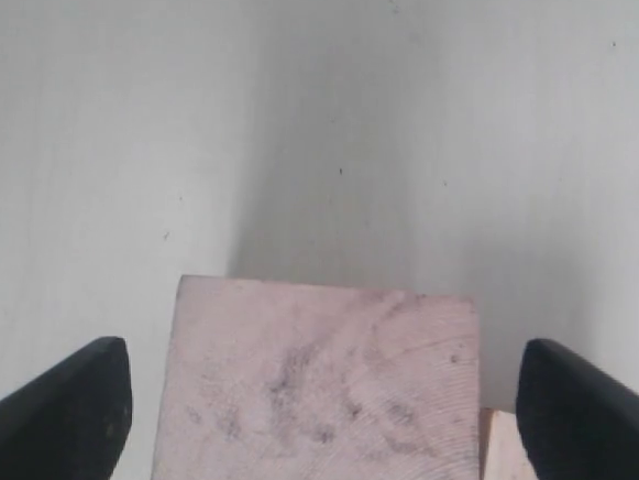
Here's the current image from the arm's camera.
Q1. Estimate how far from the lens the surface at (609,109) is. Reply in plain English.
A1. Estimated at 234 millimeters.

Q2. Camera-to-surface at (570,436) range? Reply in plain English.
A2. Roughly 99 millimeters from the viewpoint.

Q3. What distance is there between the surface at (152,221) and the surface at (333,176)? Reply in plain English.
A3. Looks like 77 millimeters.

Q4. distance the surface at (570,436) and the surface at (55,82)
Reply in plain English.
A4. approx 232 millimeters

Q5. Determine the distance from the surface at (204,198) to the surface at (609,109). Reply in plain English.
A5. Looks like 178 millimeters.

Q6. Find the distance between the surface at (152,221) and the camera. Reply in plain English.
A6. Roughly 221 millimeters from the viewpoint.

